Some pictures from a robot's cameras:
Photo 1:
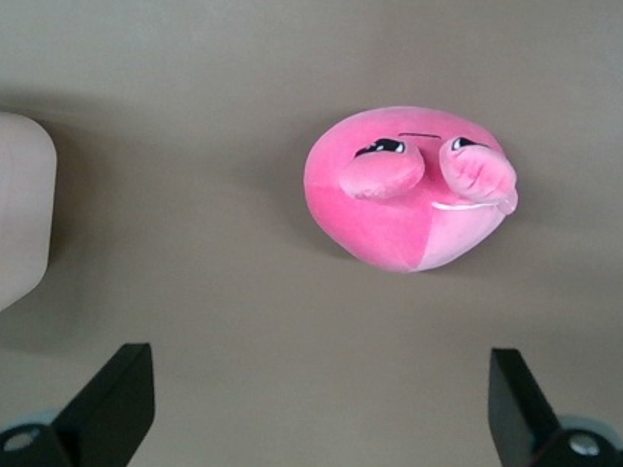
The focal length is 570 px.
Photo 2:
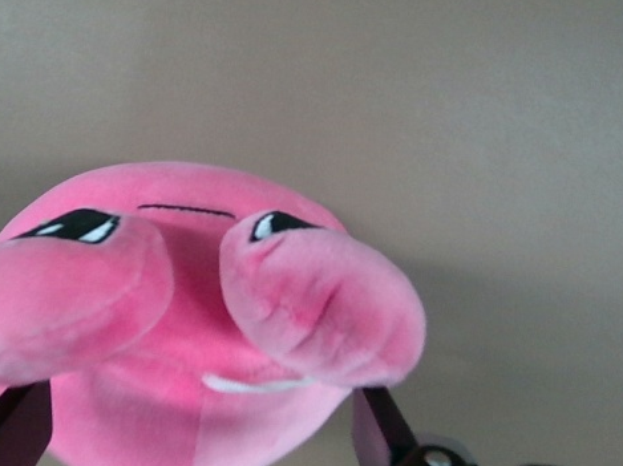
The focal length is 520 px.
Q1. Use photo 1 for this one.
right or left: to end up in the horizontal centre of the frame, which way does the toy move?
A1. left

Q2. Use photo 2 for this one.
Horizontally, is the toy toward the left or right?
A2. left

